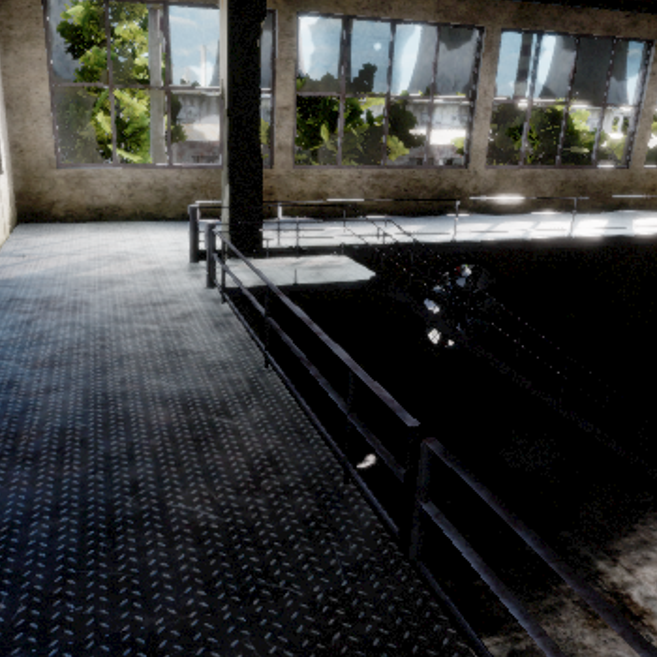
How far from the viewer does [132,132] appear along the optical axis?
944 inches

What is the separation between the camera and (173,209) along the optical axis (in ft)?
34.3

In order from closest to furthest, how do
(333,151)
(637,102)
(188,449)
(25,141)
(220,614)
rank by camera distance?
(220,614) < (188,449) < (25,141) < (637,102) < (333,151)

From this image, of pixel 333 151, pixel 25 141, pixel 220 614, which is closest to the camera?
pixel 220 614

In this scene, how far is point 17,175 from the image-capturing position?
9353mm

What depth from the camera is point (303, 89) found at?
25723 millimetres

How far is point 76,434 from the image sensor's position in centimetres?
346

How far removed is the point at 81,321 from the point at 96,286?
1.21 meters

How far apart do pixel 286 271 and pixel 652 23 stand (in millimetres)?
10492

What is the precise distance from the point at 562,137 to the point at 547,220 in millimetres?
2059

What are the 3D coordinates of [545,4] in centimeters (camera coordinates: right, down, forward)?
(411, -624, 1172)

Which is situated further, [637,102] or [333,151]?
[333,151]

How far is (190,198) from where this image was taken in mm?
10482

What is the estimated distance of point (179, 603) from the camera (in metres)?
2.33

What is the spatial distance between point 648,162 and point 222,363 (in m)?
36.2

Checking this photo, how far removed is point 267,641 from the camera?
221 centimetres

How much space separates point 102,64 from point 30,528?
25.1m

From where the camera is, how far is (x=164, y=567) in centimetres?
251

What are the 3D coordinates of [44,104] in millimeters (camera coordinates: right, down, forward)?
(-4568, -3588, 9159)

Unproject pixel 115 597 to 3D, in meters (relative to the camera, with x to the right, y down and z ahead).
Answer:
(-0.85, 1.06, 2.33)

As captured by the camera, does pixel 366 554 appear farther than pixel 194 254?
No

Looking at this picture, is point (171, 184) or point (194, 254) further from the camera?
point (171, 184)

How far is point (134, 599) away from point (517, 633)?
21.7 feet
